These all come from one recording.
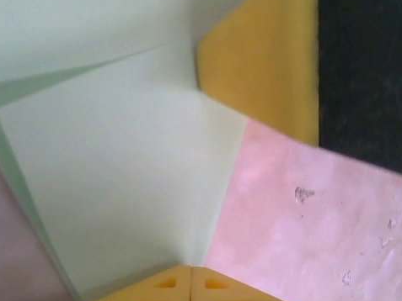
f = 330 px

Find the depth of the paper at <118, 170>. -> 8.0 cm
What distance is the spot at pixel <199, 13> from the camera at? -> 9.3 cm
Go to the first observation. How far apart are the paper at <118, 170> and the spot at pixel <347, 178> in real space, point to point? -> 10.6 cm
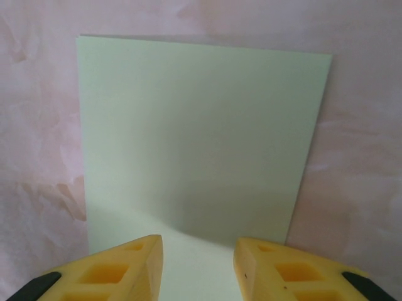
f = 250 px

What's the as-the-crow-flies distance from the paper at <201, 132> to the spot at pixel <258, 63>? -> 2.9 cm
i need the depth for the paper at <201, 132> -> 8.5 cm
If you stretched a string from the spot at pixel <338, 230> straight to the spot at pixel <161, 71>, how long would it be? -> 7.7 cm
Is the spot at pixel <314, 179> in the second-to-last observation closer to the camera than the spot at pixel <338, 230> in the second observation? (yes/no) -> no
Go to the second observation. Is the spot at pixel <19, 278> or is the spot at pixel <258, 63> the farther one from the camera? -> the spot at pixel <19, 278>
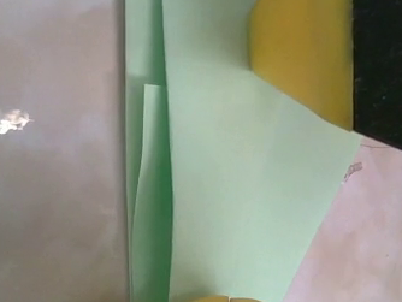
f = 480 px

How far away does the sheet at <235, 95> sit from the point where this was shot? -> 11.3 cm
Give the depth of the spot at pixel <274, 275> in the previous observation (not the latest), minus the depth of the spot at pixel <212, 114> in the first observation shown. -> -3.5 cm
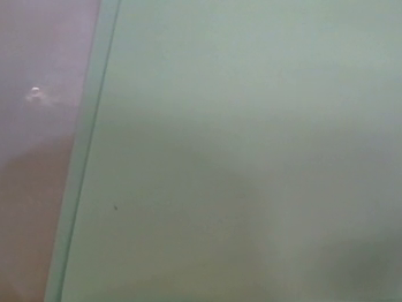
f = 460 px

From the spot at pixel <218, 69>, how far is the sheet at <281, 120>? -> 1.7 cm
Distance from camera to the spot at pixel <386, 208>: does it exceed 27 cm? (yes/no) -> no
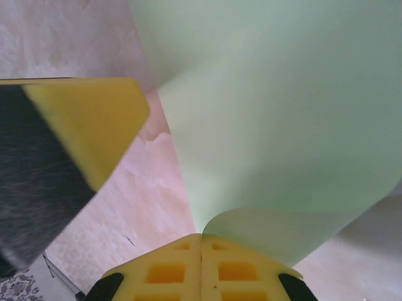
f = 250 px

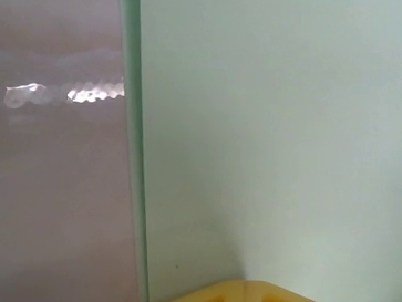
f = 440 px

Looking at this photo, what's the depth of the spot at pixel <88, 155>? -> 6.6 cm
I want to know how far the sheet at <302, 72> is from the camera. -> 8.6 cm
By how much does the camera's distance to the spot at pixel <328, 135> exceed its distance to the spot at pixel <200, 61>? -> 2.1 cm
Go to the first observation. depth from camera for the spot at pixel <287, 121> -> 6.1 cm
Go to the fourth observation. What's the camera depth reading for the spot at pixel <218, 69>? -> 7.8 cm
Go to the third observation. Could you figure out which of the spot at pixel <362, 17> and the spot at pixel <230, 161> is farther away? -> the spot at pixel <230, 161>
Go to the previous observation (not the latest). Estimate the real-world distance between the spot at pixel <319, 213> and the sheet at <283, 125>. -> 3.5 cm
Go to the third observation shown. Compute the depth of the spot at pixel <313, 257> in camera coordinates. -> 13.1 cm
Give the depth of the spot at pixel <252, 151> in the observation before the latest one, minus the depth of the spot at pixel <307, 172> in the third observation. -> -3.0 cm
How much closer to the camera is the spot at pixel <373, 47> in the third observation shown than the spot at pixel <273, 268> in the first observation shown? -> 5.5 cm
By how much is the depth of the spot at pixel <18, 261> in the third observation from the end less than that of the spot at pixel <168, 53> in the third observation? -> 3.5 cm
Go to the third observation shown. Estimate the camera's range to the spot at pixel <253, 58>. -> 11.1 cm
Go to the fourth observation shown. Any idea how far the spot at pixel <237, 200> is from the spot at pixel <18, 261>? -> 3.9 cm
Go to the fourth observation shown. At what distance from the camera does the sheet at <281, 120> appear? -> 8.7 cm
